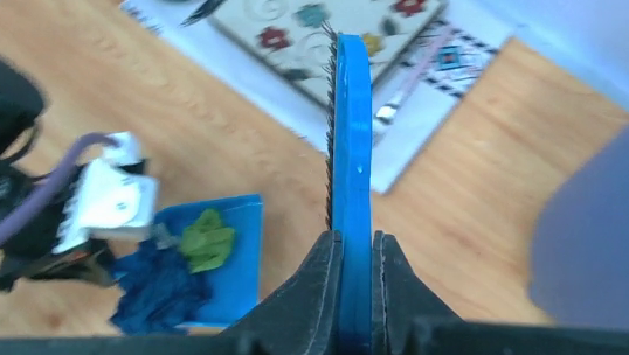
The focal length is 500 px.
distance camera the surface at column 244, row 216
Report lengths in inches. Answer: Roughly 19.7in.
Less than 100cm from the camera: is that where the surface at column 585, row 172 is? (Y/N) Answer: Y
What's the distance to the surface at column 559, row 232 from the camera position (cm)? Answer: Estimated at 41.2cm.
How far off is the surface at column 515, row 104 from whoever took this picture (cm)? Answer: Somewhere near 58.7cm.
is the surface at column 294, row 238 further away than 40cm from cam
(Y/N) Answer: Y
